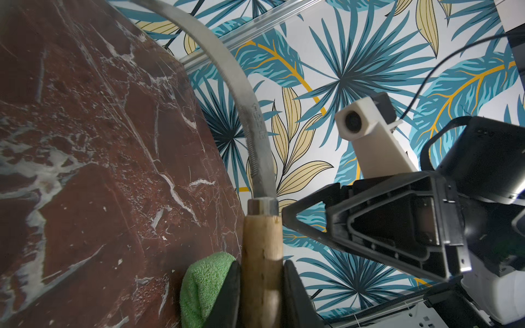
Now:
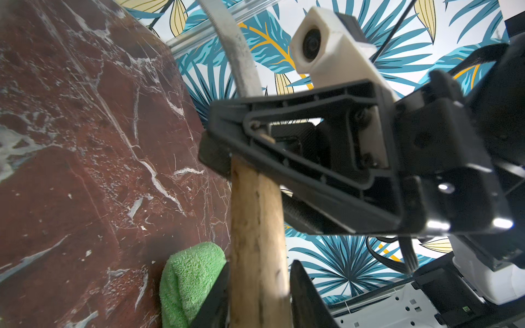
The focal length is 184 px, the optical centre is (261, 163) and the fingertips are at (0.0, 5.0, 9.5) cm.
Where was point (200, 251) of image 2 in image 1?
[217, 261]
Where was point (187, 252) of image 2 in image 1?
[205, 262]
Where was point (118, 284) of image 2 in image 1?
[144, 291]
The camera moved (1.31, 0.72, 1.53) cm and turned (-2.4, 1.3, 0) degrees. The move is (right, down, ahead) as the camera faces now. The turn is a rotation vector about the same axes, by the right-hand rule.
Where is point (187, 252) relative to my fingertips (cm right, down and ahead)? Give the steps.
Same point in image 1: (205, 262)
Lens distortion: small
Without the rotation = (205, 262) rotated by (2.4, -1.3, 0) degrees = (202, 253)
Parallax in x = 202 - 187 = 15 px
Pixels from centre = 202 - 261 = -59 px
Depth = (focal length · move right - pixels from centre · move ahead) / parallax = (184 · 1.31 - (-59) · 1.53) / 15 = (241.04 - (-90.27)) / 15 = 331.31 / 15 = 22.1 cm
Right of the camera ≈ -9.0 cm
Down from the camera ≈ 10.1 cm
Offset = (right, down, depth) - fingertips = (-9.0, 10.1, 22.1) - (0.0, 5.0, 9.5) = (-9.0, 5.1, 12.6) cm
Would the fingertips close on that exact spot? no
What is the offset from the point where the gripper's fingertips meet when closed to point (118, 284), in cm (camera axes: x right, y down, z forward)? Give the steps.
Same point in image 1: (144, 291)
Lens distortion: small
Without the rotation = (144, 291) rotated by (2.4, -1.3, 0) degrees = (141, 282)
Parallax in x = 141 - 118 = 23 px
Pixels from centre = 141 - 261 = -120 px
Depth = (focal length · move right - pixels from centre · move ahead) / parallax = (184 · 1.31 - (-120) · 1.53) / 23 = (241.04 - (-183.6)) / 23 = 424.64 / 23 = 18.5 cm
Right of the camera ≈ -14.5 cm
Down from the camera ≈ 11.4 cm
Offset = (right, down, depth) - fingertips = (-14.5, 11.4, 18.5) - (0.0, 5.0, 9.5) = (-14.5, 6.4, 9.0) cm
Would the fingertips close on that exact spot? no
